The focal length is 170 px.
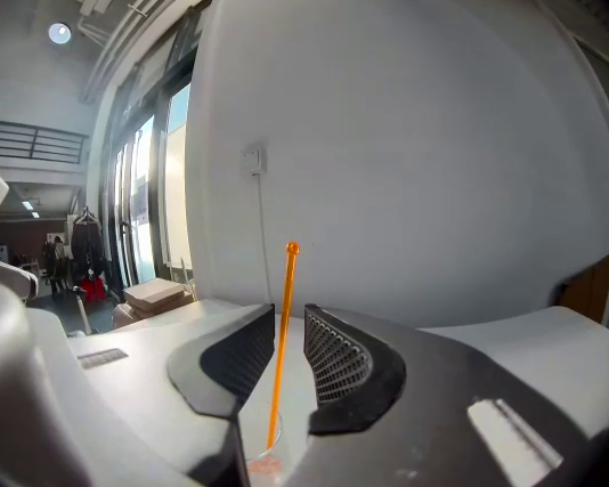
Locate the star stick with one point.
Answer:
[282,356]

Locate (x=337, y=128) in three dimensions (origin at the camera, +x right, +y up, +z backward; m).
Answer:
(0.101, 0.338, -0.440)

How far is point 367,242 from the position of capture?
0.47 metres

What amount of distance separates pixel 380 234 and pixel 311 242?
198 millimetres

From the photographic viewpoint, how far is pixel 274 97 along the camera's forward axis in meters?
0.48

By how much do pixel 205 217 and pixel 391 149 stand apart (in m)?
0.71

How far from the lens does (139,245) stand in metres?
1.38

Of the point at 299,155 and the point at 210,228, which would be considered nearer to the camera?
the point at 299,155

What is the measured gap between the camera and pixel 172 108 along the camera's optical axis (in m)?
1.07

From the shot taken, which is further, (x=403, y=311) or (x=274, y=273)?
(x=274, y=273)

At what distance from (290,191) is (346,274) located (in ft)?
1.00

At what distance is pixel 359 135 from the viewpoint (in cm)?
42.4

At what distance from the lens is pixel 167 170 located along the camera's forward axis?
1143 mm

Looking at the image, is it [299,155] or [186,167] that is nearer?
[299,155]

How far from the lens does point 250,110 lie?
20.20 inches

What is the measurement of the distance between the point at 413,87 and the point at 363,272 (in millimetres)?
574

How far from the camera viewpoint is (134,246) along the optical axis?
1.44 meters

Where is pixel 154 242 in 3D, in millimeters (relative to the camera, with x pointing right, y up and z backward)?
(-1318, -24, -1215)
